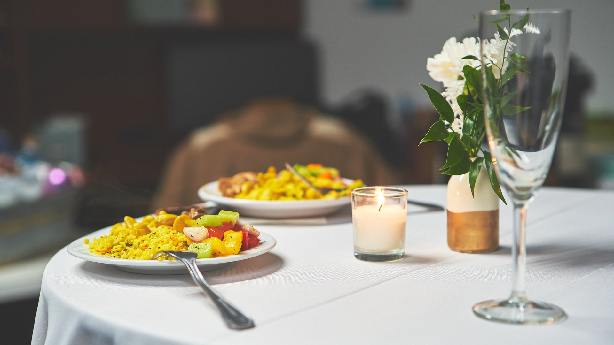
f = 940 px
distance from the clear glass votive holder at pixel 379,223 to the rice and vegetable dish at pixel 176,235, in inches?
roughly 8.1in
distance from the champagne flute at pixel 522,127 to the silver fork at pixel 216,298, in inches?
roughly 11.7in
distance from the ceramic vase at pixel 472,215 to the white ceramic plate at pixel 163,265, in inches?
roughly 13.3in
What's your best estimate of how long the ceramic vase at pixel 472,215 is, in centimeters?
roughly 8.6cm
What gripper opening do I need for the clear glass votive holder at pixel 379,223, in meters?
roughly 0.056m
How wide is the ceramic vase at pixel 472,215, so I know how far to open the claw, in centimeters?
roughly 5.5cm
